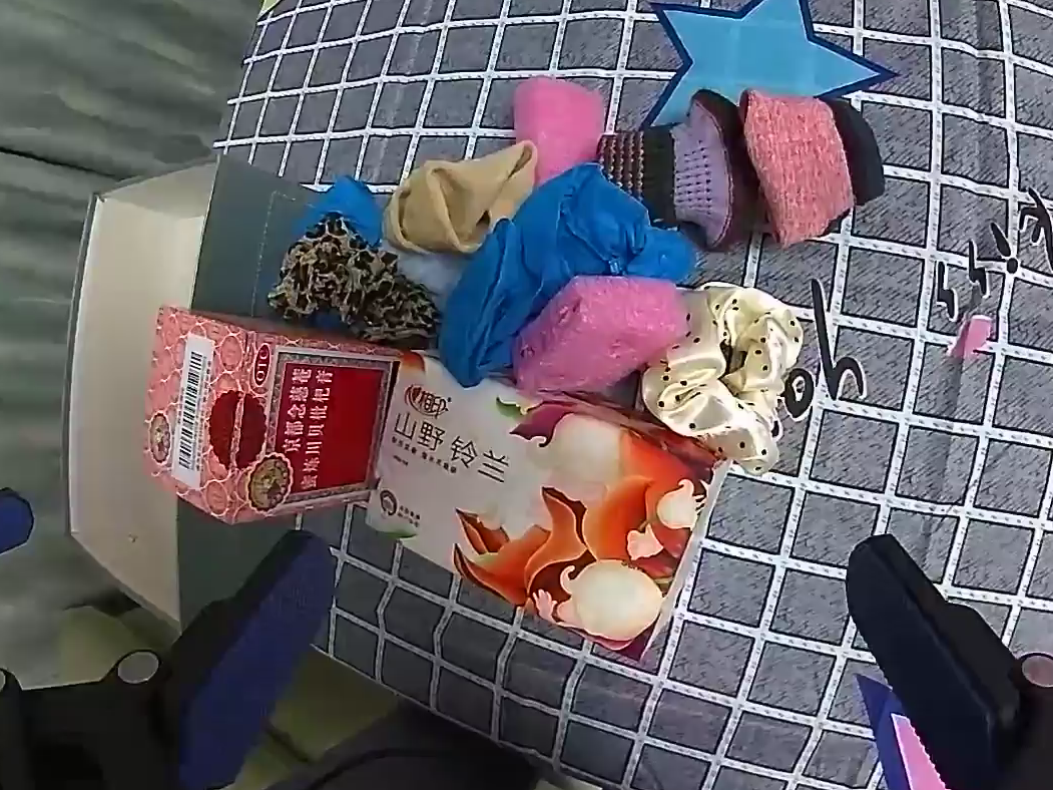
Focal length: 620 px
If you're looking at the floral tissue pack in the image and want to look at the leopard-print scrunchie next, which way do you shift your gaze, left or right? left
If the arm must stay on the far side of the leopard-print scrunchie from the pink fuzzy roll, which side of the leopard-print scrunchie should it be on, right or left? left
